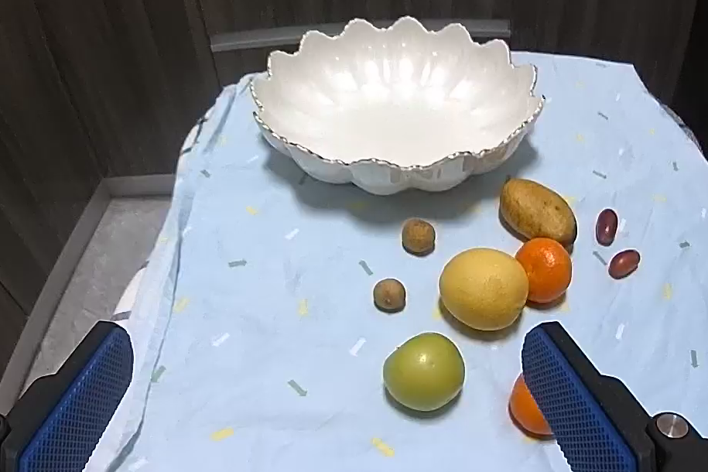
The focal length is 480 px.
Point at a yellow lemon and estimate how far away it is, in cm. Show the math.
Location: (485, 287)
Endpoints: (465, 324), (501, 251)
Apparent size = √((501 - 465)² + (324 - 251)²) = 81 px
Real size ≈ 5.2 cm
Depth = focal length × real size / apparent size = 480 × 5.2 / 81 = 30.8 cm
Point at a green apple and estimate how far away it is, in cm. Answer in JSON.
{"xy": [425, 371], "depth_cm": 24.6}
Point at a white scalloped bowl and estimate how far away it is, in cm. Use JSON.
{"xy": [399, 106], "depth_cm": 51.8}
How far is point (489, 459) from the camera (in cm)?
23.5
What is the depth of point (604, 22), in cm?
77.8
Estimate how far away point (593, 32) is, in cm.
79.7
